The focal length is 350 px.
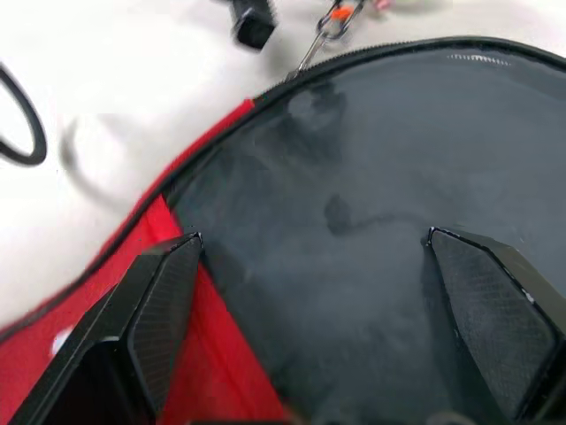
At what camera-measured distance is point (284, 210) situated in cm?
11.2

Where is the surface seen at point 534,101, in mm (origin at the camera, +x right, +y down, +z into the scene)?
(87, -38, 117)

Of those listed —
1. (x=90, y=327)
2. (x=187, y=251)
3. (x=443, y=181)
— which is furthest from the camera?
(x=443, y=181)

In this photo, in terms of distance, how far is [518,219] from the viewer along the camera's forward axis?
0.107 m

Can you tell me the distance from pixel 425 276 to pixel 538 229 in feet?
0.138

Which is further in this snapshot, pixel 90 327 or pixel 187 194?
pixel 187 194

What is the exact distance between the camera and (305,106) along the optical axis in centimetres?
12.7

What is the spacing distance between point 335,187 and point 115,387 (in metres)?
0.080

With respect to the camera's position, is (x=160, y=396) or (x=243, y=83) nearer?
(x=160, y=396)

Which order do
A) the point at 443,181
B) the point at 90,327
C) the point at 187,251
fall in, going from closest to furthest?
the point at 90,327
the point at 187,251
the point at 443,181

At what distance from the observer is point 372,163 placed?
11.4 cm

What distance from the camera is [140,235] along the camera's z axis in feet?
0.346

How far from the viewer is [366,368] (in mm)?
89

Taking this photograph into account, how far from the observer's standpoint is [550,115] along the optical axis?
112 mm

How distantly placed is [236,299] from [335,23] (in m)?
0.129

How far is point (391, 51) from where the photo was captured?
0.134 m

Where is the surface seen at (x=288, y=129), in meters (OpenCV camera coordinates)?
(0.004, -0.029, 0.124)

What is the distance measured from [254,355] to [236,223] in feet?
0.132

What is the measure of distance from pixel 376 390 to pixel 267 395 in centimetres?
2.7

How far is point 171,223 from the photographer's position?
10.6 cm

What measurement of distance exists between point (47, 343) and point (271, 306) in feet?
0.194

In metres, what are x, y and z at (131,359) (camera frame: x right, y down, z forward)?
(-0.026, 0.026, 0.060)

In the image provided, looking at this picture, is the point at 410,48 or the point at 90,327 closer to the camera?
the point at 90,327
